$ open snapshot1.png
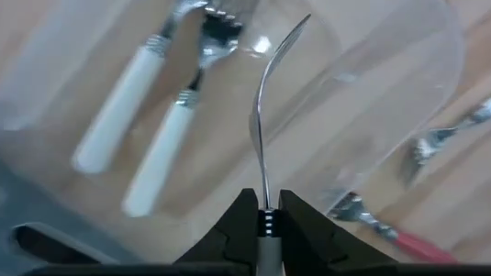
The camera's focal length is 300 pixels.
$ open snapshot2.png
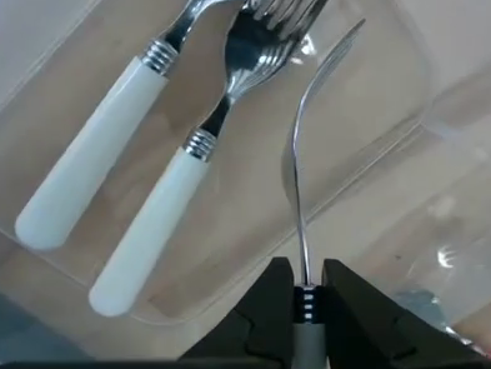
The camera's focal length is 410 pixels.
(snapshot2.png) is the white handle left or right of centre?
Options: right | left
left
